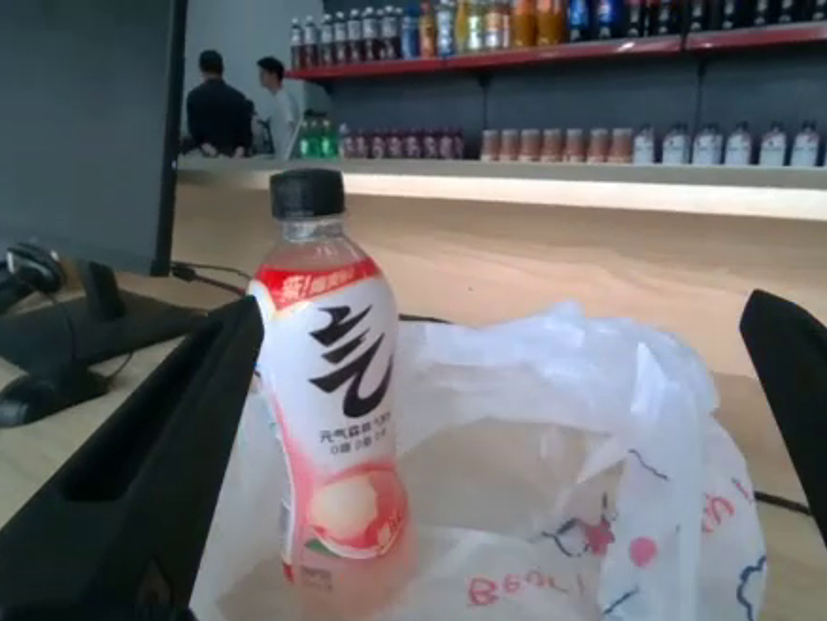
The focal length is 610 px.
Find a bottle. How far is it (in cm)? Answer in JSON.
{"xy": [333, 453], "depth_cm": 27.4}
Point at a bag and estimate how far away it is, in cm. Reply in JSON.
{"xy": [618, 435], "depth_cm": 30.7}
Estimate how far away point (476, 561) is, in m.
0.303
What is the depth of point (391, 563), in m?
0.301
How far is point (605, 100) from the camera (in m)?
2.098
